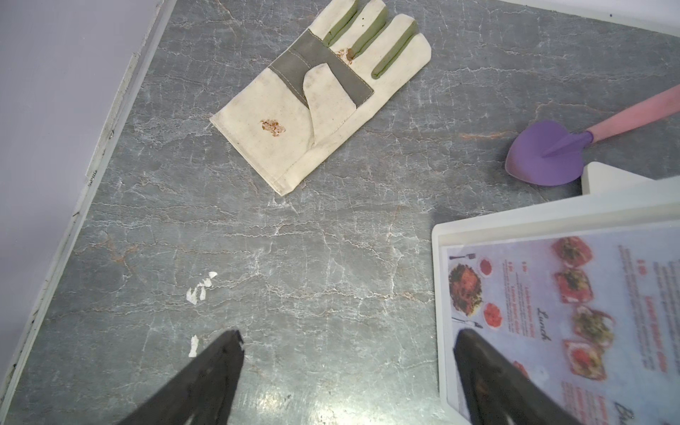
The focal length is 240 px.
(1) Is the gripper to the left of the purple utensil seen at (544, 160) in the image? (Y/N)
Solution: Y
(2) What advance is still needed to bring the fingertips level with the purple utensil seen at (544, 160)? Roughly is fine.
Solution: around 20 centimeters
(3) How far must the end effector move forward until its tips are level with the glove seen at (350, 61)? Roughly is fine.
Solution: around 28 centimeters
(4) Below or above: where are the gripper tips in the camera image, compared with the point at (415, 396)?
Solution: above
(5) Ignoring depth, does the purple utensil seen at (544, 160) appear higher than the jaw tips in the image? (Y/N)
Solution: Y
